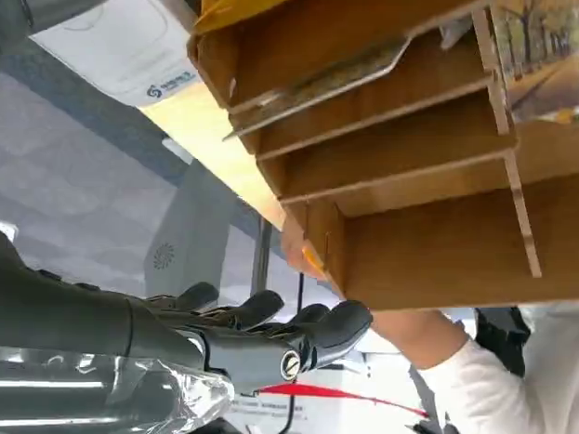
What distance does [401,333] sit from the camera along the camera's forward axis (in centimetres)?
60.6

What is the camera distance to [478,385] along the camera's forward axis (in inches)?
24.37

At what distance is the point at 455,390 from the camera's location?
622 millimetres

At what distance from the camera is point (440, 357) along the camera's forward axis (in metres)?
0.621
